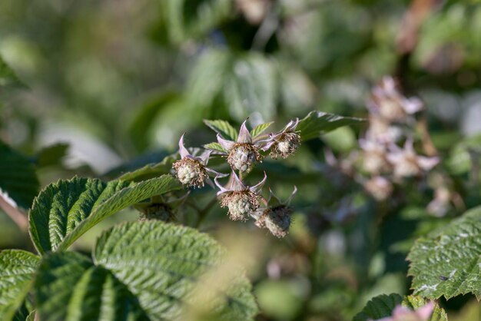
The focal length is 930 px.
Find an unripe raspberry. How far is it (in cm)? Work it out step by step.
Pixel: (240, 204)
Edge pixels: (221, 206), (258, 203)
Span in pixels = sqrt((258 - 221)^2 + (206 - 203)^2) = 37 px
Actual span ≈ 1.1 cm
Depth = focal length * actual span / span in pixels = 930 * 1.1 / 37 = 27.6 cm
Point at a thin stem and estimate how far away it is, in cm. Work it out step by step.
Pixel: (205, 211)
Edge pixels: (195, 226), (216, 195)
Span in pixels = sqrt((216 - 195)^2 + (226 - 195)^2) = 37 px
Actual span ≈ 1.2 cm
Depth = focal length * actual span / span in pixels = 930 * 1.2 / 37 = 30.2 cm
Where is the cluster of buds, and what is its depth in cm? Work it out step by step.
Pixel: (243, 164)
Edge pixels: (179, 146), (291, 196)
Span in pixels = sqrt((291 - 179)^2 + (196 - 146)^2) = 123 px
Actual span ≈ 3.6 cm
Depth = focal length * actual span / span in pixels = 930 * 3.6 / 123 = 27.2 cm
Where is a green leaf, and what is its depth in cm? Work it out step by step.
Pixel: (85, 207)
Edge pixels: (30, 227), (171, 177)
Span in pixels = sqrt((171 - 30)^2 + (227 - 177)^2) = 150 px
Actual span ≈ 4.3 cm
Depth = focal length * actual span / span in pixels = 930 * 4.3 / 150 = 26.7 cm
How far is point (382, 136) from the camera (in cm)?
36.4
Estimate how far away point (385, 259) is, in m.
0.357
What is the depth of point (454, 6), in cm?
43.3
